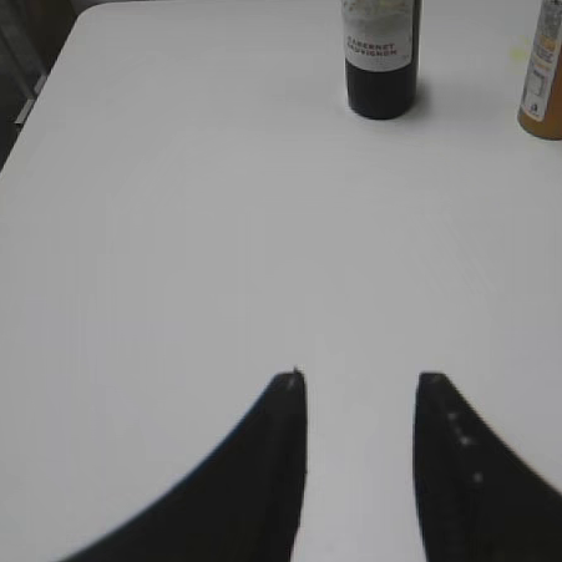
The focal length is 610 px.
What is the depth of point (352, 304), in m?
0.407
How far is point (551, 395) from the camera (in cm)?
35.6
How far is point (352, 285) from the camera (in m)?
0.416
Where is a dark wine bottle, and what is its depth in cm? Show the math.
Pixel: (379, 3)
Endpoints: (345, 47), (418, 47)
Apparent size = 418 - 345 = 73 px
Physical size ~ 5.6 cm
Distance = focal length * physical size / apparent size = 610 * 5.6 / 73 = 46.8 cm
